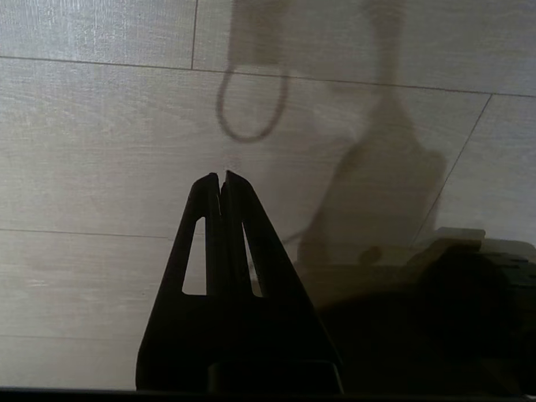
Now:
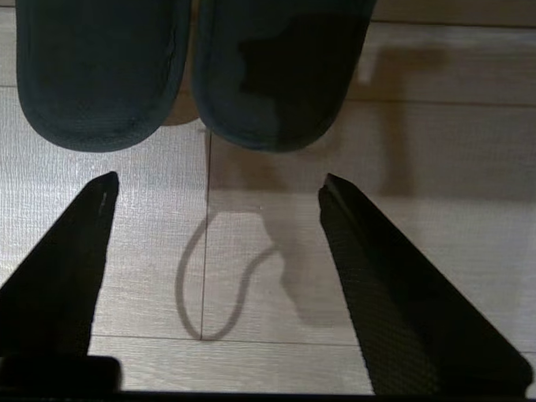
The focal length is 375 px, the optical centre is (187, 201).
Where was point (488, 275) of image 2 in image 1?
[456, 14]
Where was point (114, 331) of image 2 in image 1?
[108, 58]
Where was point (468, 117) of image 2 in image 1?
out of view
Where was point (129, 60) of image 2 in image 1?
out of view
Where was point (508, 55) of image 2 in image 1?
out of view
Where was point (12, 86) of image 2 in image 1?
out of view
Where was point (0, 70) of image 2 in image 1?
out of view
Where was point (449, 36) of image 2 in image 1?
out of view
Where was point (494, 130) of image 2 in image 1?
out of view
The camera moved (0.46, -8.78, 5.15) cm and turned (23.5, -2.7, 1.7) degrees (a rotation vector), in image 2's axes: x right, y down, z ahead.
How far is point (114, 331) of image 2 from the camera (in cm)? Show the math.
Same point in image 1: (108, 58)
Lens distortion: small
Corrected for the turn = (108, 58) rotated by (-23.5, 2.7, -1.7) degrees = (129, 221)
Disparity in y = 221 − 331 = -110 px
Pixels from centre = 221 − 201 = 20 px
Depth = (focal length × move down − pixels from centre × move ahead) / disparity = (375 × (-8.78) − 20 × 5.15) / (-110) = (-3292.5 − 103) / (-110) = -3395.5 / (-110) = 30.9 cm
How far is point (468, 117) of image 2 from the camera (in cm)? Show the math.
Same point in image 1: out of view, so can't triangulate
Depth by eye ≈ 26.9 cm
